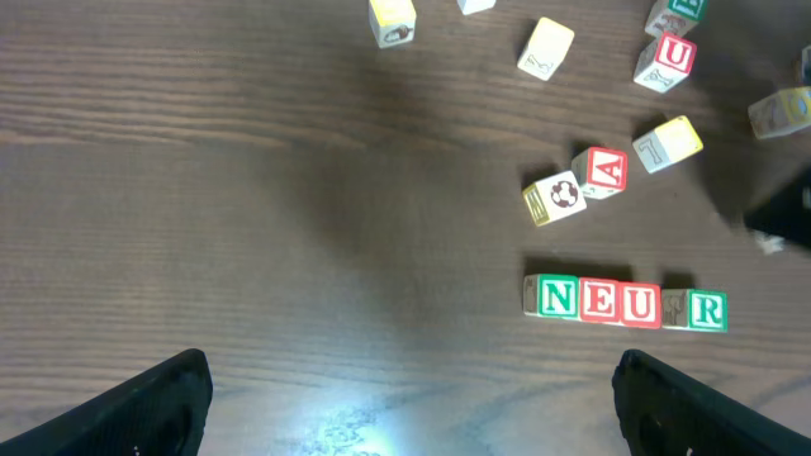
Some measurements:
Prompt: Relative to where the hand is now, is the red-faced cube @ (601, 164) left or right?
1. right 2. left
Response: 1

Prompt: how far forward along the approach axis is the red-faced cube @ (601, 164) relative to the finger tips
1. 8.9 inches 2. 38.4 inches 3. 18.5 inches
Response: 1

